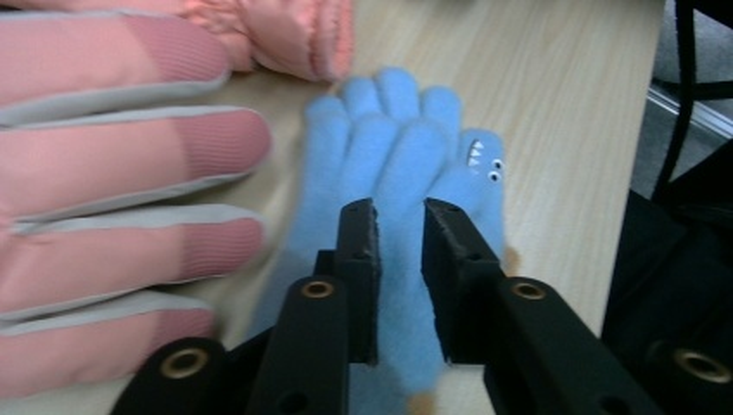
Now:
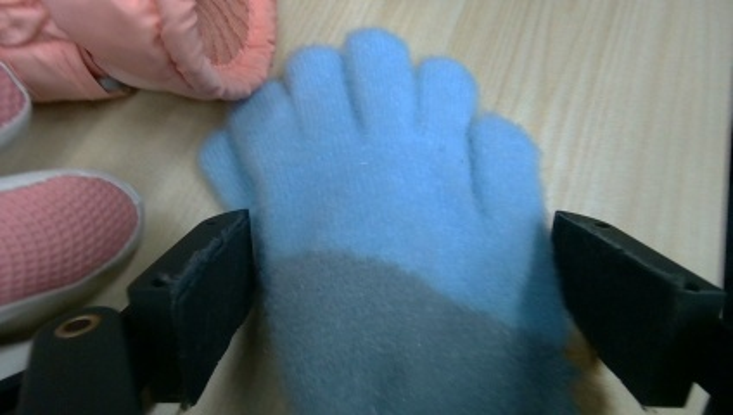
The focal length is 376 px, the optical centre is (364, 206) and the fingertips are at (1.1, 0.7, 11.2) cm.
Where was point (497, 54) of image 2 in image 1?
[491, 77]
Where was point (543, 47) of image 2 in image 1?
[522, 76]
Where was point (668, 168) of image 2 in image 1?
[594, 164]
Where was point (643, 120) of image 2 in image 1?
[583, 132]
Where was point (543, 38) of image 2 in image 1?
[523, 71]
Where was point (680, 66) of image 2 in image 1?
[610, 101]
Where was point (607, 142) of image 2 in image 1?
[558, 143]
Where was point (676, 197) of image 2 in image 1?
[598, 183]
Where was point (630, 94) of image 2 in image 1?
[576, 114]
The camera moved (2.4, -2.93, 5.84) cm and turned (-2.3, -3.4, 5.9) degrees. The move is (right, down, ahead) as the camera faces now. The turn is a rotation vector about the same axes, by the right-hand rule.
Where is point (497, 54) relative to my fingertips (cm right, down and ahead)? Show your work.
Same point in image 1: (491, 77)
Lens distortion: small
With the camera's turn undone = (491, 77) rotated by (2.3, 3.4, -5.9) degrees = (503, 43)
Parallax in y = 43 - 54 = -11 px
Pixels from centre = 43 - 206 = -163 px
Depth = (focal length · move down - pixels from centre · move ahead) / parallax = (376 · (-2.93) - (-163) · 5.84) / (-11) = (-1101.68 - (-951.92)) / (-11) = -149.76 / (-11) = 13.6 cm
Right of the camera = (x - centre x) · depth / focal length = (497 - 364) · 13.6 / 376 = 4.8 cm
Down from the camera = (y - centre y) · depth / focal length = (54 - 206) · 13.6 / 376 = -5.5 cm
From the fingertips = (right, down, depth) - fingertips = (4.8, -5.5, 13.6) - (1.1, 0.7, 11.2) = (3.7, -6.2, 2.4) cm
Between the fingers? no
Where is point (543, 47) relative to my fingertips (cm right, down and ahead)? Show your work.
Same point in image 1: (522, 76)
Lens distortion: small
With the camera's turn undone = (522, 76) rotated by (2.3, 3.4, -5.9) degrees = (536, 38)
Parallax in y = 38 - 47 = -9 px, too small to triangulate
Depth ≈ 13.8 cm
Right of the camera = (x - centre x) · depth / focal length = (543 - 364) · 13.8 / 376 = 6.6 cm
Down from the camera = (y - centre y) · depth / focal length = (47 - 206) · 13.8 / 376 = -5.8 cm
From the fingertips = (right, down, depth) - fingertips = (6.6, -5.8, 13.8) - (1.1, 0.7, 11.2) = (5.5, -6.5, 2.6) cm
Between the fingers? no
